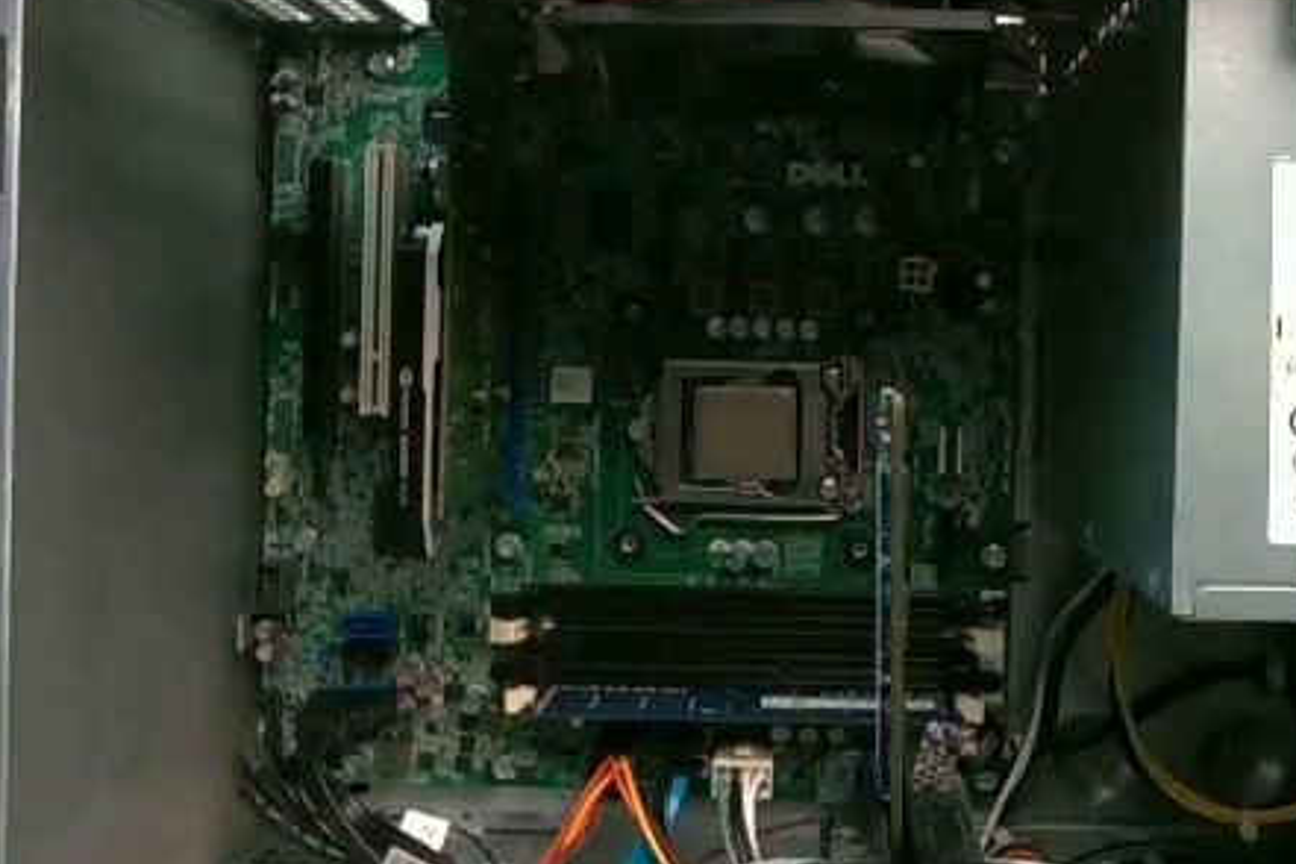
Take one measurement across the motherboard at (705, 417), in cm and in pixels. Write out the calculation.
Real size ≈ 24.3 cm
Opposite edges: (268, 401), (1019, 430)
Apparent size = √((1019 - 268)² + (430 - 401)²) = 752 px
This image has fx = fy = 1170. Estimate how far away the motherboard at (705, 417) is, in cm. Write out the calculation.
Depth = focal length × real size / apparent size = 1170 × 24.3 / 752 = 37.8 cm
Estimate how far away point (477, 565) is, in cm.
37.6
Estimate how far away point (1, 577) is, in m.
0.227
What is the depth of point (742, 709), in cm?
35.1
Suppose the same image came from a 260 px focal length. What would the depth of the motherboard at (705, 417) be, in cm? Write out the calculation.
Depth = focal length × real size / apparent size = 260 × 24.3 / 752 = 8.4 cm
